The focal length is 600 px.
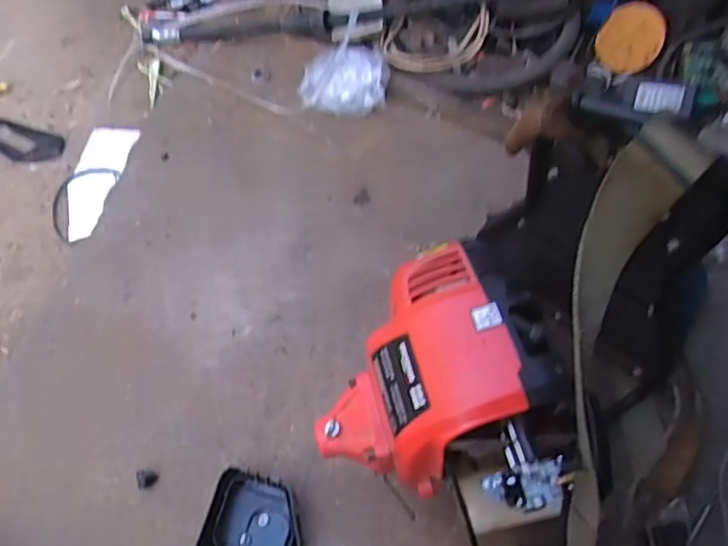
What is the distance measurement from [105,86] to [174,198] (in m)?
0.479

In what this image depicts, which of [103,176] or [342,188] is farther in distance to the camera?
[103,176]

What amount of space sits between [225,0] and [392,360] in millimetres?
934

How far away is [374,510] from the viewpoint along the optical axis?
728mm

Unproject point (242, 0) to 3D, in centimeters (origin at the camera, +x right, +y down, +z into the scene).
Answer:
(-23.3, -52.4, 114.0)

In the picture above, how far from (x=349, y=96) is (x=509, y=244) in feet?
1.372

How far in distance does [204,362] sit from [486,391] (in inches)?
18.09

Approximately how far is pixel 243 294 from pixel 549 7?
0.669 metres

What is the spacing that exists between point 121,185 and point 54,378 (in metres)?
0.321

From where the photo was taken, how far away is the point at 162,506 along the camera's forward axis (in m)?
0.738

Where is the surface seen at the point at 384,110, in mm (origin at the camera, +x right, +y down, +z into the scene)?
(34, -269, 993)

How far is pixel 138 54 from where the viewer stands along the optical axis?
4.210 ft

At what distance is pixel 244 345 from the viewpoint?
32.57 inches

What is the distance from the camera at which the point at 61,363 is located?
0.830m

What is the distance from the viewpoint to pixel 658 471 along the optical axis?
2.334 ft

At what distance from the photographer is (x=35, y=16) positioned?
4.707 ft

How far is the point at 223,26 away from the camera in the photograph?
3.529 feet

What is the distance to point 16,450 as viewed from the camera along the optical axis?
0.778 metres

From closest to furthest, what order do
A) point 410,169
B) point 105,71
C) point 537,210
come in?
point 537,210
point 410,169
point 105,71

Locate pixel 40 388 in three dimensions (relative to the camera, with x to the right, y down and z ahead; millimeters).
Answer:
(-437, 156, 817)

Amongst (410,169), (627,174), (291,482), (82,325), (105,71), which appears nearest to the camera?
(627,174)

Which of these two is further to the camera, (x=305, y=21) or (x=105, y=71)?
(x=105, y=71)

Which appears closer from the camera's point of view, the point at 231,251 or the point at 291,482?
the point at 291,482
